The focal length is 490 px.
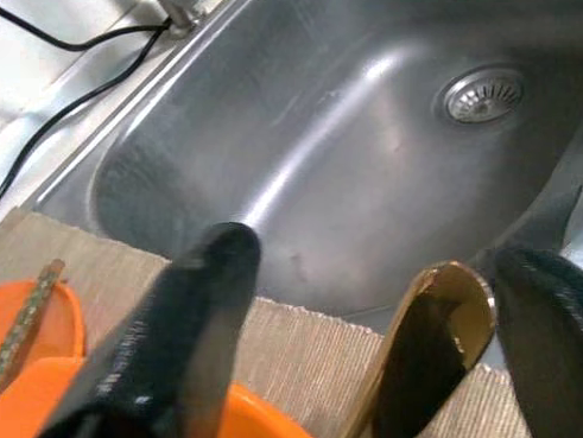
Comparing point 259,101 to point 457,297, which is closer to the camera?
point 457,297

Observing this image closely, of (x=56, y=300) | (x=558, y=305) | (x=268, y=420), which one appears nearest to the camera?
(x=558, y=305)

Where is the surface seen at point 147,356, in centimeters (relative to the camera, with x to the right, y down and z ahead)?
(-1.8, 1.7, 6.2)

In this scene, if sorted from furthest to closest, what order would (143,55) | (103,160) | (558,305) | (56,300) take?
(143,55)
(103,160)
(56,300)
(558,305)

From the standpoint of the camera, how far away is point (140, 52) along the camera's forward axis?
0.499m

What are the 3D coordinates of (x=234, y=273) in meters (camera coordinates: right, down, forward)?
(-0.010, 0.010, 0.086)

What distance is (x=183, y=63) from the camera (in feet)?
1.474

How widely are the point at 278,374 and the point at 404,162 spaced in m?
0.348

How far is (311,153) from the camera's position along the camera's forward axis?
0.547 m

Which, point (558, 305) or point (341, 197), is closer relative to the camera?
point (558, 305)

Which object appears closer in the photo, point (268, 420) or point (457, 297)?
point (457, 297)

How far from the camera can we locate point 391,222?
44.4 centimetres

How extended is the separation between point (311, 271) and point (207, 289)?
0.378m

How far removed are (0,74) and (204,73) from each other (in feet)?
0.584

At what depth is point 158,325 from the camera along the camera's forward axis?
0.219 feet

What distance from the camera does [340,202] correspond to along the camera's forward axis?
1.601 ft

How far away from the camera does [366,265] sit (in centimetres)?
42.8

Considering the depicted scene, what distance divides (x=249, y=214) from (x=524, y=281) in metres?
0.434

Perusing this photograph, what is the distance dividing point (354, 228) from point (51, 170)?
275mm

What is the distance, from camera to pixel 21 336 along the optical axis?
10.67 inches

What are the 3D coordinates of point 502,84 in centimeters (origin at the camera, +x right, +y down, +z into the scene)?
(22.4, -14.2, 49.2)

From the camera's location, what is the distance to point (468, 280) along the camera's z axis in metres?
0.087

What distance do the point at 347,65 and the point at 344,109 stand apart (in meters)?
0.055
